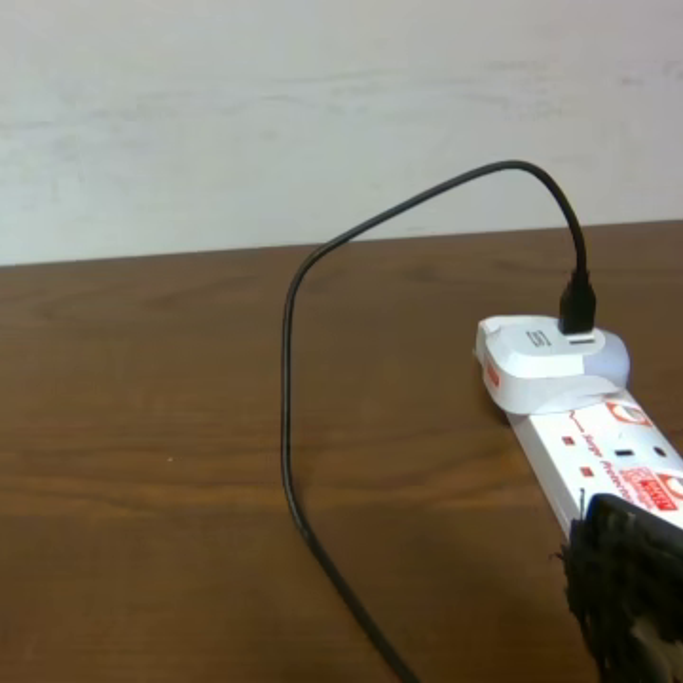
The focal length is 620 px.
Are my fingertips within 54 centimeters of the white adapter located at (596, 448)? Yes.
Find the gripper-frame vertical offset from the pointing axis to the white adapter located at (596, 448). 10.4 centimeters down.
